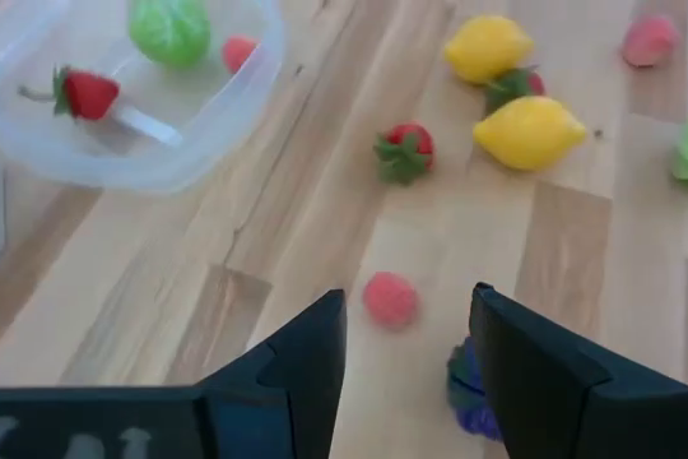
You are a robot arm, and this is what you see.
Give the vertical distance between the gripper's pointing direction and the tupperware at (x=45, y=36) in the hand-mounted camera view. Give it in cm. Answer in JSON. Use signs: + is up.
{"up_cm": 8.7}
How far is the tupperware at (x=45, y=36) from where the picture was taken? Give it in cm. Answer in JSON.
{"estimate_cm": 27.7}
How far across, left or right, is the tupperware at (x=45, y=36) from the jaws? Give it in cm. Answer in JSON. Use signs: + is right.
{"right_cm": -22.9}
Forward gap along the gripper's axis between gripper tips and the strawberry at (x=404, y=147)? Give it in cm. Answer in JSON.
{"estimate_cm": 14.5}
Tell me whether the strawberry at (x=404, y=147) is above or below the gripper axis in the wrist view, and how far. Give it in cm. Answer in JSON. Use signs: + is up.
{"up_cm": 2.1}
